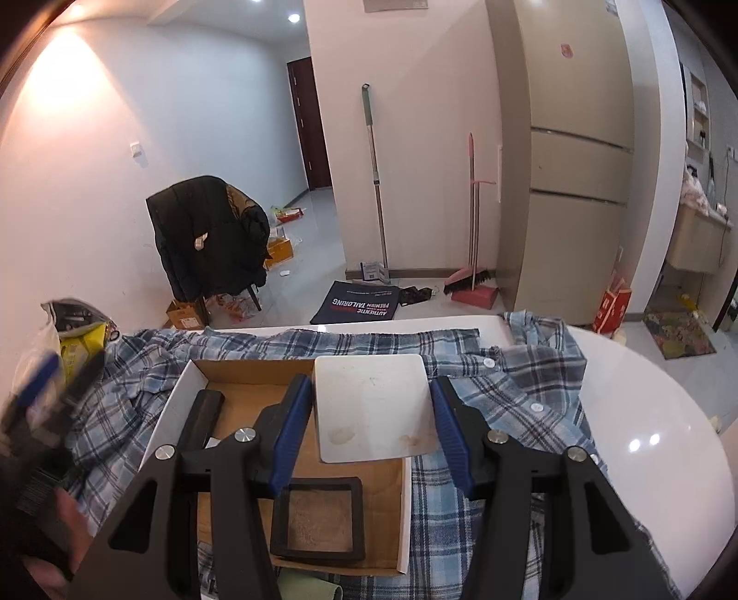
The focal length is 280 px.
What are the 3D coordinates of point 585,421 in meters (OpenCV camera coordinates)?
(0.209, 0.108, 0.197)

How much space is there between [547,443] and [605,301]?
4.665 feet

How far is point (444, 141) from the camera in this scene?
1.25m

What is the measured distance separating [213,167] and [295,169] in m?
1.85

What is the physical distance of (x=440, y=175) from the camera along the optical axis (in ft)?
4.47

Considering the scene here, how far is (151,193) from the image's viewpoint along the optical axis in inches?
56.12

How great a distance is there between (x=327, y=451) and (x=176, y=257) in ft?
5.02

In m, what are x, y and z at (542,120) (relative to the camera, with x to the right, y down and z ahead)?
(0.637, -0.686, 0.714)

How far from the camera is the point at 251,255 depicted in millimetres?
1369

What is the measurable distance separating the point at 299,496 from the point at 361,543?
65 mm

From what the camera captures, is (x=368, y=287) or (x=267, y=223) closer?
(x=267, y=223)

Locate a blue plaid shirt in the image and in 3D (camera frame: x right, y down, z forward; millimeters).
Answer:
(517, 369), at (156, 64, 263)

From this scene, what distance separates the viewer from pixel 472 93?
1.05 m

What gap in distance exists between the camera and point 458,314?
4.745 feet

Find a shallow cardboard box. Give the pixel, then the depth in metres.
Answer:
(185,392), 0.258 metres

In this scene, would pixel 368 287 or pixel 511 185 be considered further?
pixel 368 287

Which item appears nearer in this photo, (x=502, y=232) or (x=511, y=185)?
(x=511, y=185)

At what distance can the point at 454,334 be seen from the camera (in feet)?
1.05

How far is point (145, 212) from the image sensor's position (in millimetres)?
1406
